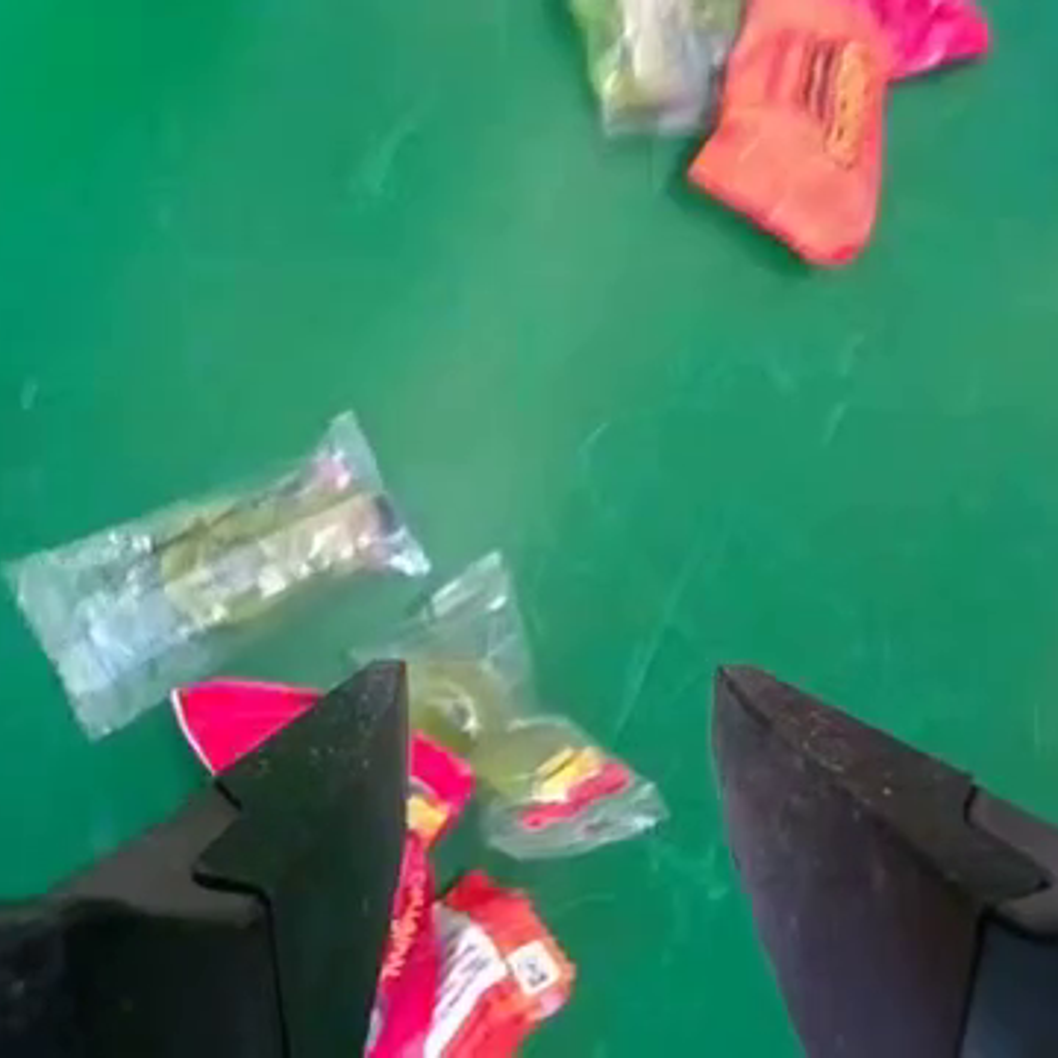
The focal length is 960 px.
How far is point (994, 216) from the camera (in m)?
0.296
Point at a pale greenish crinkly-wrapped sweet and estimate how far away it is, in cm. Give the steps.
Position in the image: (139, 598)
Edges: (48, 654), (381, 486)
Span in the image = sqrt((381 - 48)^2 + (654 - 486)^2) = 373 px
Real span: about 7.5 cm
Distance from the camera = focal length * real span / span in the image = 960 * 7.5 / 373 = 19.3 cm
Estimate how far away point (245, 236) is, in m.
0.218
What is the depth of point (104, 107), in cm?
21.2
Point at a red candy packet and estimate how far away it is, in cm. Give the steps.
Position in the image: (786, 163)
Edges: (724, 92), (881, 149)
Span in the image = sqrt((881 - 724)^2 + (149 - 92)^2) = 167 px
Real span: about 4.8 cm
Distance from the camera = focal length * real span / span in the image = 960 * 4.8 / 167 = 27.6 cm
